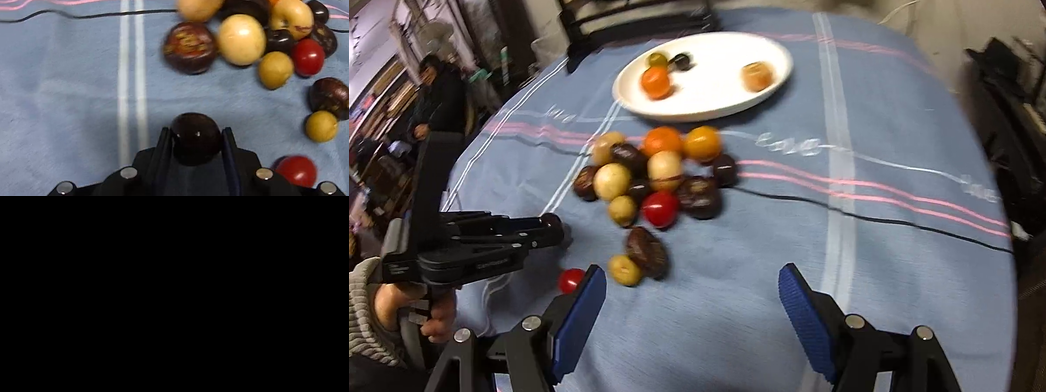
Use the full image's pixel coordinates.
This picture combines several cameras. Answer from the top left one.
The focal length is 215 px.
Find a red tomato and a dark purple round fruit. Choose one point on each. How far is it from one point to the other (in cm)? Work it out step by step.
Red tomato: at (297, 170), depth ≈ 11.7 cm
Dark purple round fruit: at (195, 137), depth ≈ 11.1 cm
Offset across the image ≈ 7.1 cm
Depth offset = 11.7 - 11.1 = 0.6 cm
Straight-line distance = √(offset across the image² + depth offset²) = √(7.1² + 0.6²) = 7.1 cm
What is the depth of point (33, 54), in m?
0.145
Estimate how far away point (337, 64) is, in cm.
19.0
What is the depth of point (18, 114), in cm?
12.3
